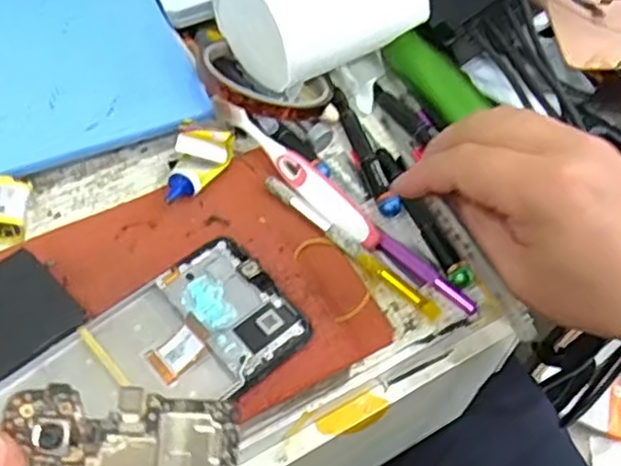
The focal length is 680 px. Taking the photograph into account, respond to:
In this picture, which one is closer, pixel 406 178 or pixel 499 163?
pixel 499 163

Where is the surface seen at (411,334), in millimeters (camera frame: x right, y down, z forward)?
(54, 55, 370)

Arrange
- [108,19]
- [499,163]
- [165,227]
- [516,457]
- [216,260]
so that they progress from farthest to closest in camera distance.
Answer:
[516,457] → [108,19] → [165,227] → [216,260] → [499,163]

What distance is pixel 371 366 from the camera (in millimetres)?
360

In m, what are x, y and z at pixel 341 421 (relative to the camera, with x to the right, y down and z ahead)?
(0.016, 0.100, 0.363)

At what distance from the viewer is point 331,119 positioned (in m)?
0.449

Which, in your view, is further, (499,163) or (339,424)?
(339,424)

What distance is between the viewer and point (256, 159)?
41.4 centimetres

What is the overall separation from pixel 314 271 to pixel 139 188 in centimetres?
11.9

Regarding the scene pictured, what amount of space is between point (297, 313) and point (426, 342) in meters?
0.082

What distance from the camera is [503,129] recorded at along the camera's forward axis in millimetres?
317

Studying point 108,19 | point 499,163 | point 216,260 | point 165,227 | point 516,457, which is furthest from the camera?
point 516,457

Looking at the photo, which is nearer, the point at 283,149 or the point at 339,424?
the point at 339,424

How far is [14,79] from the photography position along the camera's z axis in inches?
16.52

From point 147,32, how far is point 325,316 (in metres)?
0.238

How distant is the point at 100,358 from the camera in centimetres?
31.0

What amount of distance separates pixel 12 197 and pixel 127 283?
9.2 centimetres

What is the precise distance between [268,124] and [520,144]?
16.4cm

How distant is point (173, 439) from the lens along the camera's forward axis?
199 mm

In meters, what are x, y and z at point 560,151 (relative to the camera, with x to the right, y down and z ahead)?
(0.109, -0.035, 0.302)

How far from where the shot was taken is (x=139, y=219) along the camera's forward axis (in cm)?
39.2

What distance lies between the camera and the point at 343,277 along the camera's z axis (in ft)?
1.257

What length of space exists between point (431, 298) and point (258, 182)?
4.77 inches
